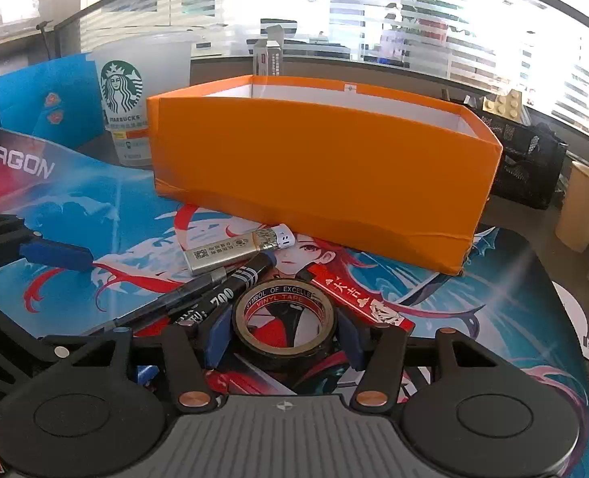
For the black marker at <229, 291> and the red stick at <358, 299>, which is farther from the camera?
the red stick
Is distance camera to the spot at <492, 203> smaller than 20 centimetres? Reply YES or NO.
NO
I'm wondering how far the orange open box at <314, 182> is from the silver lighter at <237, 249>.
7.0 centimetres
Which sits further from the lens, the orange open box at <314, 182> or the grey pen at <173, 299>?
the orange open box
